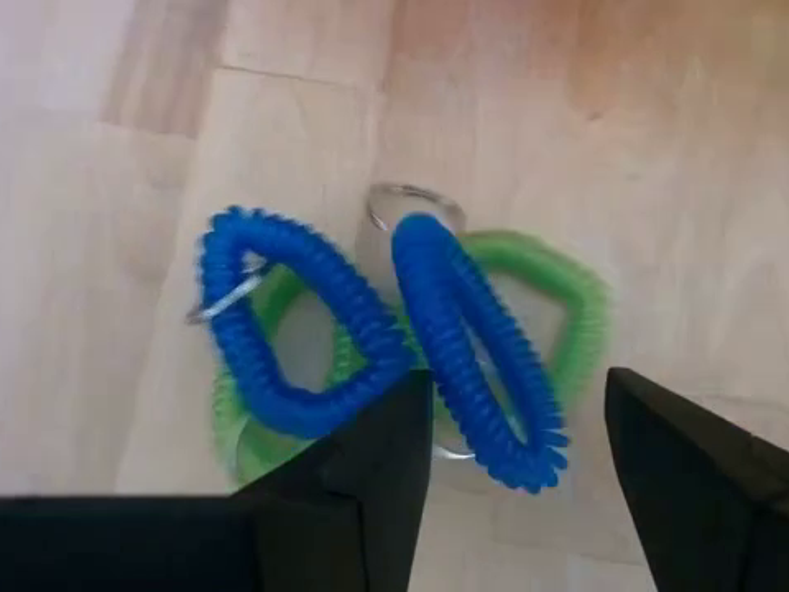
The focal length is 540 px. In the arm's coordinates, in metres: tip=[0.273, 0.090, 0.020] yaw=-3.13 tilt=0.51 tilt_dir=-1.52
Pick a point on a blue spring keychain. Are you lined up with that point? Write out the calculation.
Blue spring keychain: at (470, 356)
Spot straight below the gripper: (516, 391)
Gap right in the image: about -0.010 m
Gap up in the image: about 0.007 m
Image right, in the arm's axes = (cos(yaw), sin(yaw)) = (cos(-3.13), sin(-3.13)) = (-1.000, -0.012)
Image up, in the arm's axes = (-sin(yaw), cos(yaw)) = (0.012, -1.000)
Move = gap right * image right + gap up * image up = -0.010 * (-1.000, -0.012) + 0.007 * (0.012, -1.000) = (0.010, -0.007) m
Target = tip + move = (0.273, 0.090) + (0.010, -0.007) = (0.283, 0.083) m
Distance to move = sqrt(0.010^2 + (-0.007)^2) = 0.012 m
Lined up (within 0.02 m)? 0.012 < 0.02, so yes
